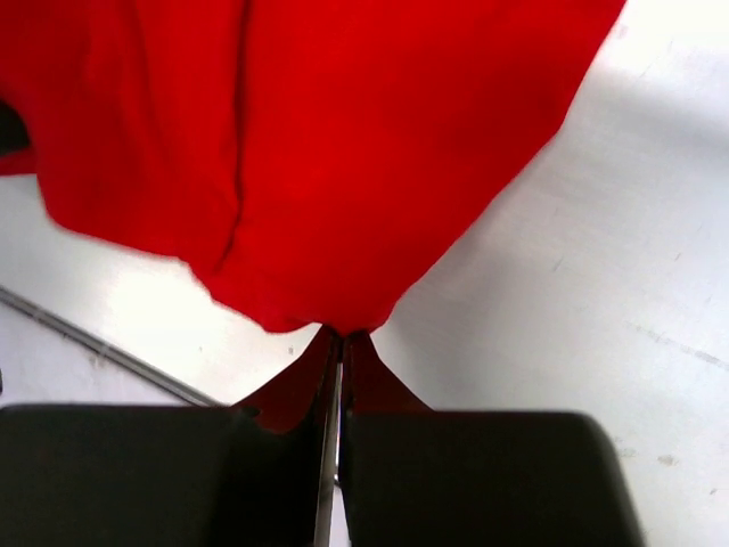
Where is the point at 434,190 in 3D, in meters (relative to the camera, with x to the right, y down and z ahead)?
(0.024, -0.031, 0.153)

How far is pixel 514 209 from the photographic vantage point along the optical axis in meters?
0.154

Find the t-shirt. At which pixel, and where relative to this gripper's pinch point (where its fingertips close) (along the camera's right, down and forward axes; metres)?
[342, 149], offset (-0.002, -0.063, 0.008)

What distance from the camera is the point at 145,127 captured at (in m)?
0.178

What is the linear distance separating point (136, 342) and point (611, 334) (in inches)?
9.90

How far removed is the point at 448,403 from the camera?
20.5 cm

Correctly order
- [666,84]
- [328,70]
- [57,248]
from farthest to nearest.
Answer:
[57,248], [328,70], [666,84]

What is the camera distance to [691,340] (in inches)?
6.04

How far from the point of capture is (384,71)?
0.462 ft

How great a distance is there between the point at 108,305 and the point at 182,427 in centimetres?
26.5

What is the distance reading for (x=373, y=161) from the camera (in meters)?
0.156

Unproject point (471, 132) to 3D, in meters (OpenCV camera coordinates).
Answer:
(0.034, -0.047, 0.141)

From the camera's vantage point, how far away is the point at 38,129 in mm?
174

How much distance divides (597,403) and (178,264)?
20.1cm

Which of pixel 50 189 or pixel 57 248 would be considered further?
pixel 57 248

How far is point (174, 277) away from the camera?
228 millimetres

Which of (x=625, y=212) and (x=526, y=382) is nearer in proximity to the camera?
(x=625, y=212)

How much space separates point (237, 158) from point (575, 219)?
0.125m
